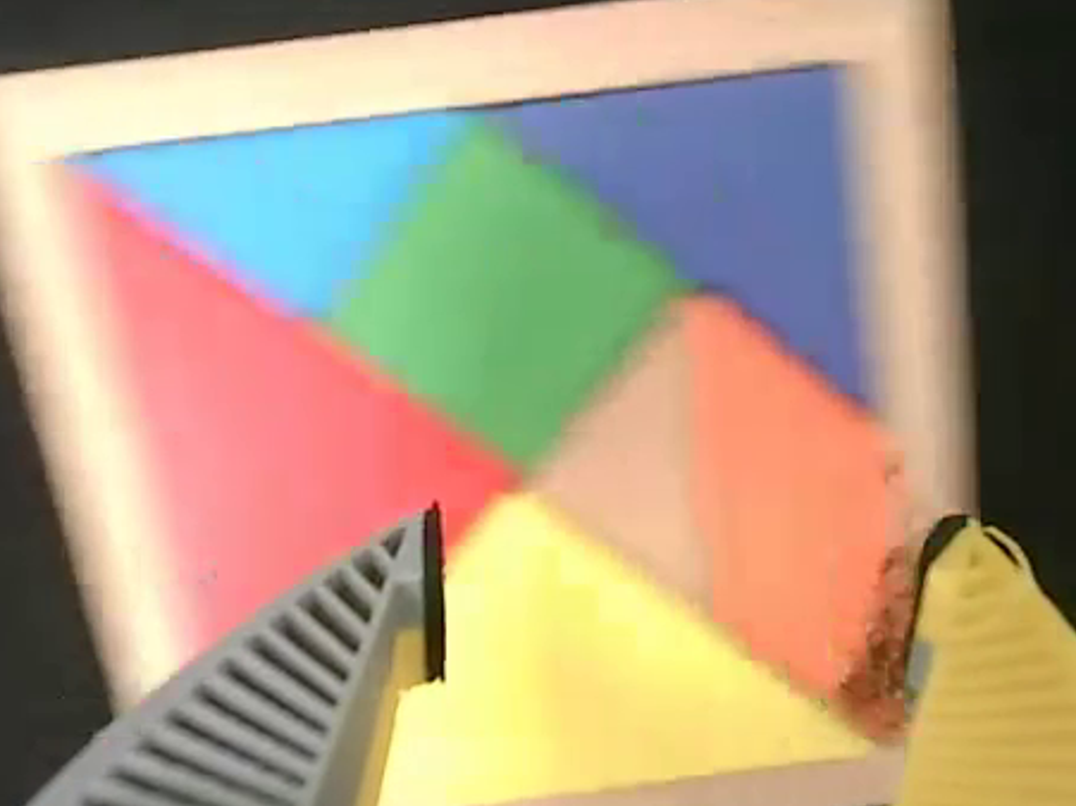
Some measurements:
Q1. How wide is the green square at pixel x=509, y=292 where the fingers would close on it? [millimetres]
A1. 35 millimetres

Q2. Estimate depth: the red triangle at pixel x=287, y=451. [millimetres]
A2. 151 millimetres

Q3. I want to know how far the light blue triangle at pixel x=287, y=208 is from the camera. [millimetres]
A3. 143 millimetres

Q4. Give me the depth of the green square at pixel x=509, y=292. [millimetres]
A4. 148 millimetres

